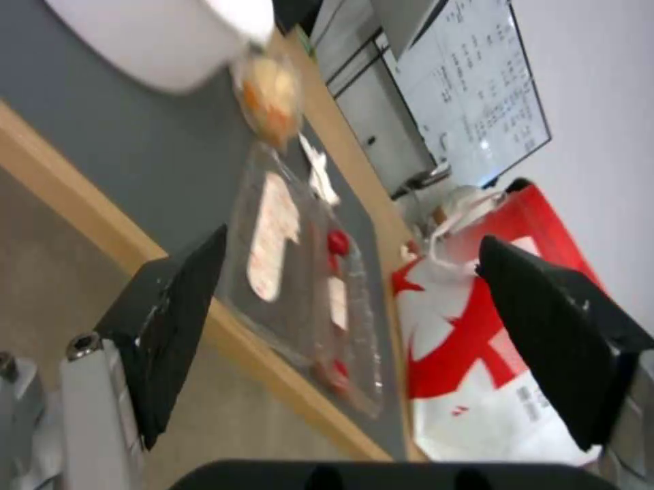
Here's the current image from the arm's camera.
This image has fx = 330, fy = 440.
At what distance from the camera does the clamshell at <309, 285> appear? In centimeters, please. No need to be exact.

38

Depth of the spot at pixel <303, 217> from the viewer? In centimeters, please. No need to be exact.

43

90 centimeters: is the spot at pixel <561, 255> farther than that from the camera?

Nope

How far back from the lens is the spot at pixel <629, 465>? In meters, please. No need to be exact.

0.07

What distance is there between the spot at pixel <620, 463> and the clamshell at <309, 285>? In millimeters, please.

322

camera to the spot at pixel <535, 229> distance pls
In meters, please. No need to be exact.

0.43

